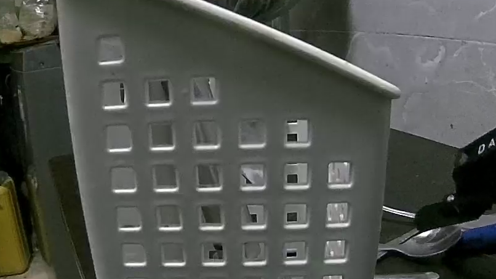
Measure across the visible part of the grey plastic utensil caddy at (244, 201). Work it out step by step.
Actual size: about 6.6 cm
Endpoints: (78, 179), (380, 219)
Apparent size = sqrt((380 - 78)^2 + (219 - 179)^2) = 305 px
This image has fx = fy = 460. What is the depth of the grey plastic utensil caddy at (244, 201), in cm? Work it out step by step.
Distance = focal length * actual size / apparent size = 460 * 6.6 / 305 = 10.0 cm
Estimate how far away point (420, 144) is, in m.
0.588
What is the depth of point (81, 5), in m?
0.082
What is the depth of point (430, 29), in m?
0.562
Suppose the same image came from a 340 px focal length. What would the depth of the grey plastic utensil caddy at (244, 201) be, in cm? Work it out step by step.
Distance = focal length * actual size / apparent size = 340 * 6.6 / 305 = 7.4 cm
